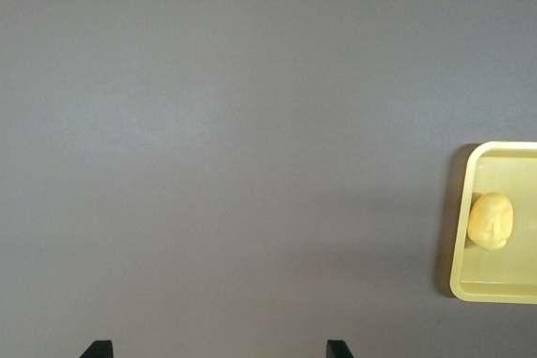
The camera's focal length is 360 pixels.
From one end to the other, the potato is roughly 9.0 cm.
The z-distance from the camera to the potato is 54.8 cm.
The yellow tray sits 61.1 cm from the camera.
